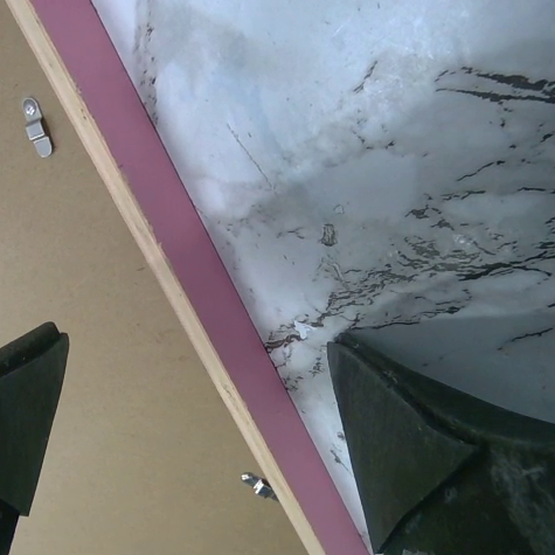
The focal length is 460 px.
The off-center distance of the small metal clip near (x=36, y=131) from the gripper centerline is three inches left.
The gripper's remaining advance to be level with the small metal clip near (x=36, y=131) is four inches.
